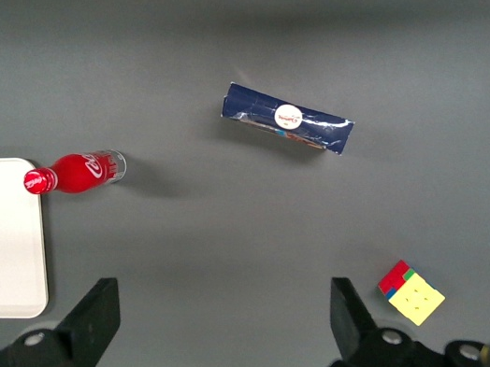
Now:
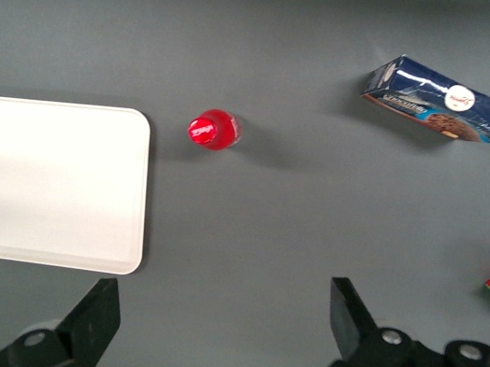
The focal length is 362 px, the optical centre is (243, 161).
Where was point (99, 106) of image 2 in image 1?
out of view
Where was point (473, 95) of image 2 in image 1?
[301, 112]
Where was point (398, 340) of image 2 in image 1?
on the gripper
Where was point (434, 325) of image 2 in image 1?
hidden
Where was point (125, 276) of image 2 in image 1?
[36, 319]
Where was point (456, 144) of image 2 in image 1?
[328, 153]
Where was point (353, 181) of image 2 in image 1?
[236, 201]
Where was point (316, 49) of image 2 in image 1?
[182, 79]
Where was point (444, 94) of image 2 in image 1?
[273, 115]
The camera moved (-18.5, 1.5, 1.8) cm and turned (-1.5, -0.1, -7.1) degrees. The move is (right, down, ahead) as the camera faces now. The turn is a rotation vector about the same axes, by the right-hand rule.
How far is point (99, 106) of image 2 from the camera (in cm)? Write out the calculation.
In image 1: out of view, so can't triangulate
Estimated depth: about 56.9 cm
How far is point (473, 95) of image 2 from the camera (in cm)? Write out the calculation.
In image 1: (301, 112)
Lens distortion: small
Corrected for the turn = (301, 112) rotated by (1.5, 0.1, 7.1) degrees = (308, 110)
Parallax in x = 308 - 473 = -165 px
Pixels from centre = 308 - 243 = 65 px
Depth = (focal length * move right - pixels from centre * move ahead) / parallax = (362 * (-18.5) - 65 * 1.8) / (-165) = (-6697 - 117) / (-165) = -6814 / (-165) = 41.3 cm
